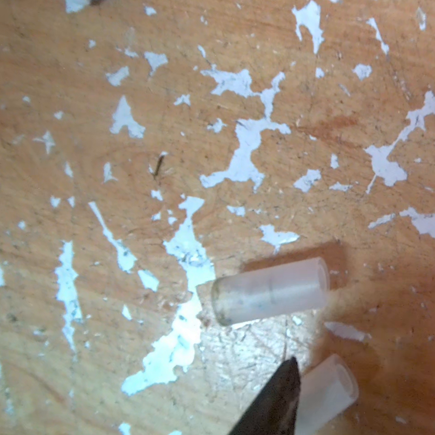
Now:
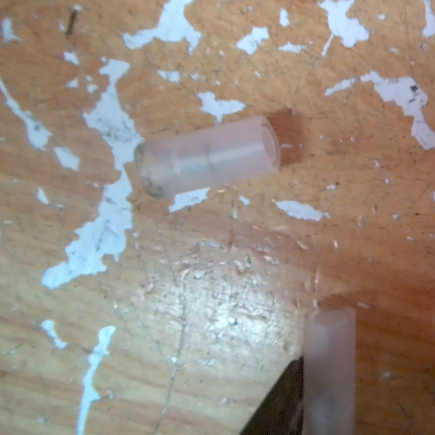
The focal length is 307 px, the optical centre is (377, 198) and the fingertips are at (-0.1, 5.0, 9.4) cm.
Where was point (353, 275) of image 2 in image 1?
[392, 392]
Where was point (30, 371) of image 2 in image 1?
out of view
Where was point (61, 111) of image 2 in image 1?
[146, 239]
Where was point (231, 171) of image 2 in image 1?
[290, 306]
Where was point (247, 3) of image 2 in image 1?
[303, 149]
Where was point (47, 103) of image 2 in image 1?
[135, 232]
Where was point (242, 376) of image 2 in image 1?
out of view
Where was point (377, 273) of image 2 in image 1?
[414, 391]
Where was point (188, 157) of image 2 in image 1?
[255, 294]
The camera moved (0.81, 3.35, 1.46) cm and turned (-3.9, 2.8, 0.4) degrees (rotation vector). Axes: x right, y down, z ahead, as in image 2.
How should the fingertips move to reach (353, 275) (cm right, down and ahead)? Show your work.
Match in image 1: (392, 392)
Lens distortion: small, but non-square pixels can throw off triangulation
Depth by eye ≈ 9.9 cm
Right of the camera ≈ -0.8 cm
Down from the camera ≈ 2.3 cm
Offset = (right, down, depth) - fingertips = (-0.8, 2.3, 9.9) - (-0.1, 5.0, 9.4) = (-0.7, -2.7, 0.5) cm
Between the fingers? no
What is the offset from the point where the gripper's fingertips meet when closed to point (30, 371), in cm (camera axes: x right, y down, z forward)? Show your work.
Match in image 1: out of view, so can't triangulate
Depth by eye ≈ 9.7 cm
Right of the camera ≈ -11.1 cm
Down from the camera ≈ 5.2 cm
Offset = (right, down, depth) - fingertips = (-11.1, 5.2, 9.7) - (-0.1, 5.0, 9.4) = (-11.0, 0.2, 0.3) cm
Between the fingers? no
